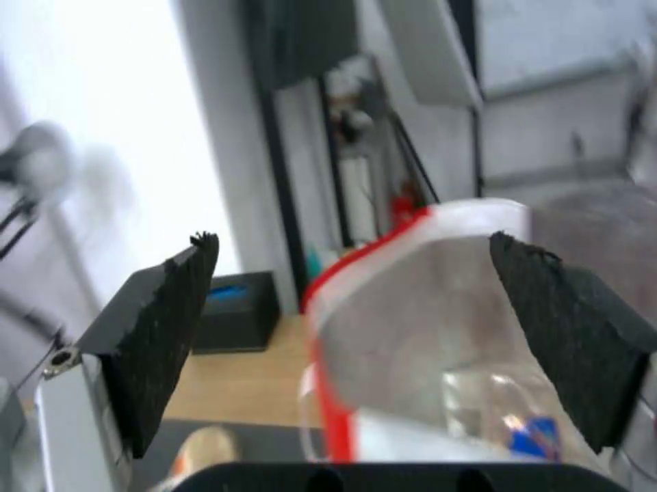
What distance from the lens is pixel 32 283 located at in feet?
3.26

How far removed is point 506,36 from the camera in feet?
7.58

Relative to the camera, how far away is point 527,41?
228.5 cm

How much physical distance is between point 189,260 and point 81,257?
1110mm

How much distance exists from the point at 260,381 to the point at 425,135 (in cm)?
248.9

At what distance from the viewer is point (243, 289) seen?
2.534ft

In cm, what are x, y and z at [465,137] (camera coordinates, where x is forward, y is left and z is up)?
(271.9, -108.5, 66.4)

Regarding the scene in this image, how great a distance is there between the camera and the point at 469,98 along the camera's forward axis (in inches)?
59.49

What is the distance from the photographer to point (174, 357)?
3.62 inches

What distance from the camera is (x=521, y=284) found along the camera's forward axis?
0.11 m

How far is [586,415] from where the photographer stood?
0.281 feet

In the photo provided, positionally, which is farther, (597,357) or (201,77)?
(201,77)

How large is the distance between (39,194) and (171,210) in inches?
9.91

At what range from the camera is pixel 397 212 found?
104.17 inches

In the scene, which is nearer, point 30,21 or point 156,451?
point 156,451

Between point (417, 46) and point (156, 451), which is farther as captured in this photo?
point (417, 46)

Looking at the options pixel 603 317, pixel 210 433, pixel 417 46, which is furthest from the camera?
pixel 417 46

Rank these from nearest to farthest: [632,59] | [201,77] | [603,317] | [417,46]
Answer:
[603,317] < [201,77] < [417,46] < [632,59]

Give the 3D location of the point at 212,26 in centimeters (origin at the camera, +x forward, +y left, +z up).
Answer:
(73.5, 26.7, 36.7)

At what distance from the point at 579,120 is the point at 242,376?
2898 mm

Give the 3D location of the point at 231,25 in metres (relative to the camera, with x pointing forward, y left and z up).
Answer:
(0.795, 0.242, 0.398)

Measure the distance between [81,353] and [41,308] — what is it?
1285 millimetres

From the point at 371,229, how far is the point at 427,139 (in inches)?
48.33
